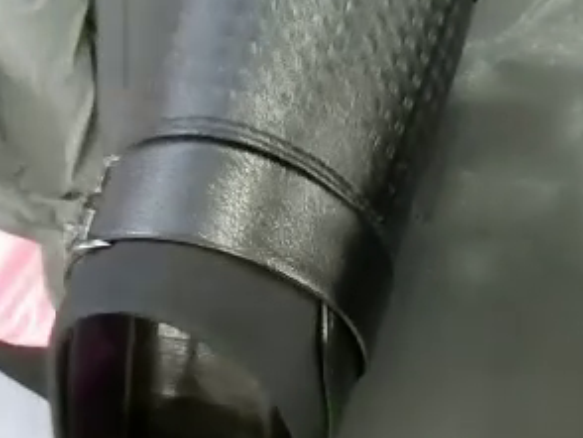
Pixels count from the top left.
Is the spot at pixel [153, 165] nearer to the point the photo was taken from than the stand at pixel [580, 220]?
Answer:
yes
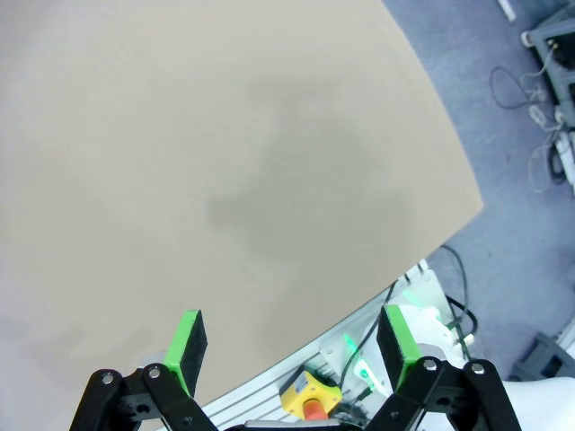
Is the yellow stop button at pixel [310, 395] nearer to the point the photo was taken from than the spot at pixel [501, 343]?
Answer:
yes
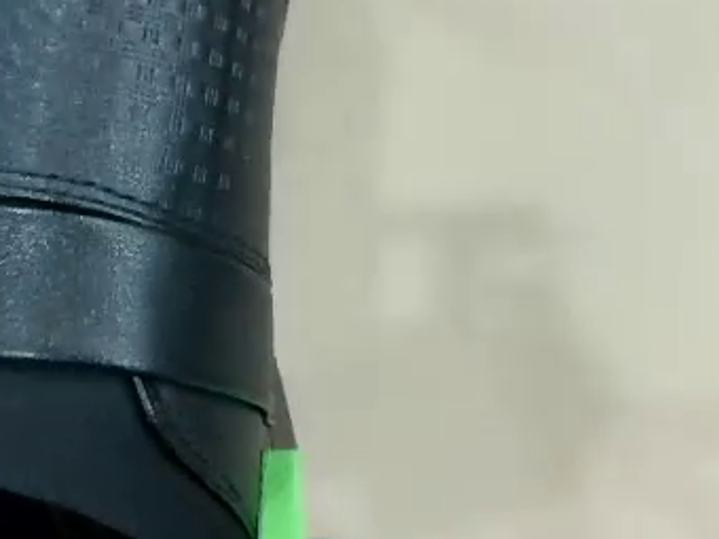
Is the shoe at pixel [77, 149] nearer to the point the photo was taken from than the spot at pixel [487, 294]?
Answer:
yes
